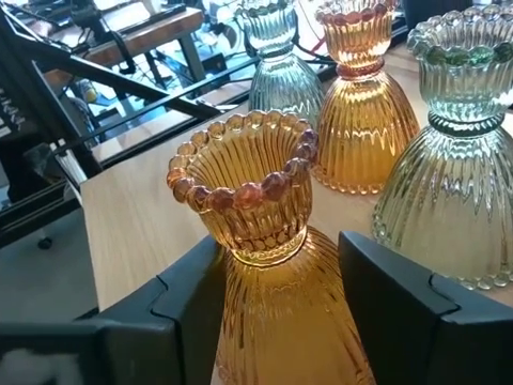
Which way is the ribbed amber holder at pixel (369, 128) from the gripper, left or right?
Right.
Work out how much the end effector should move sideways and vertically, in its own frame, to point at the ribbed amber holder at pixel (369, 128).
Right by 49 mm and up by 22 mm.
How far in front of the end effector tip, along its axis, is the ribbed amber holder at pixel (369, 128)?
89 mm.
